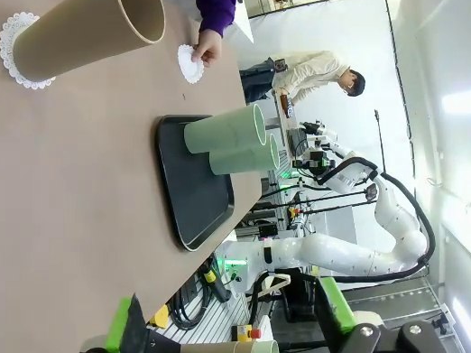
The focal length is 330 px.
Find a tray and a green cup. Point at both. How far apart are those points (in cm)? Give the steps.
Tray: pixel (198, 196), depth ≈ 70.0 cm
Green cup: pixel (239, 128), depth ≈ 62.3 cm
Gap in the image plane ≈ 16.0 cm
Depth gap = 70.0 - 62.3 = 7.7 cm
Distance = √(gap in the image plane² + depth gap²) = √(16.0² + 7.7²) = 17.8 cm
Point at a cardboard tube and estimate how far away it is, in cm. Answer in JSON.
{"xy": [113, 16], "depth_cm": 23.0}
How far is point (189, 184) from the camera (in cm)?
66.3
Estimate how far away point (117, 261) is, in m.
0.409
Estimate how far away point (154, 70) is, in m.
0.588
